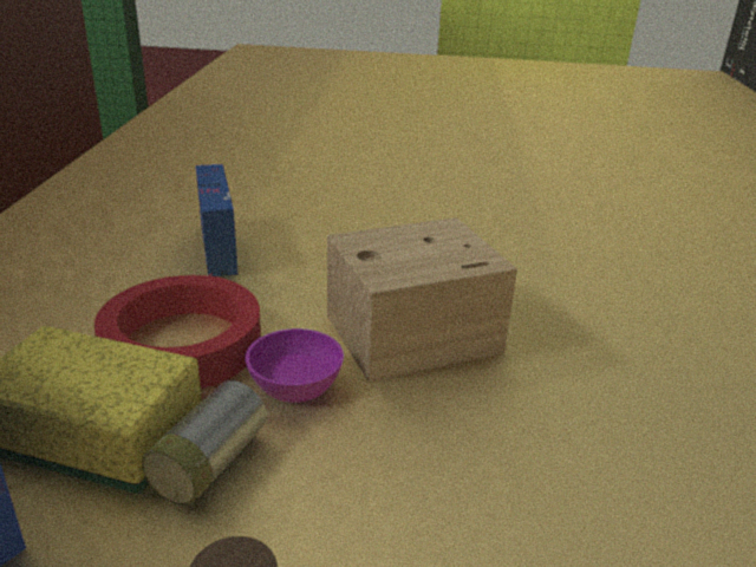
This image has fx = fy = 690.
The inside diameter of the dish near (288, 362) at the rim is 55 mm.
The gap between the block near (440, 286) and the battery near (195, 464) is 76 mm.
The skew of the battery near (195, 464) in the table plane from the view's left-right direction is 65°.
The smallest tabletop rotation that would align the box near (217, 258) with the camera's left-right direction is 74°.
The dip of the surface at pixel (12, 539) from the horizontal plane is 90°.
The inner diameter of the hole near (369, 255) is 16 mm.
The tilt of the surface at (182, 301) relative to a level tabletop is 90°.
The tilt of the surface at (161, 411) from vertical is 1°.
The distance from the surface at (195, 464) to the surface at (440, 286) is 173 mm.
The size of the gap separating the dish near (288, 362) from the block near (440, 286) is 13 mm.
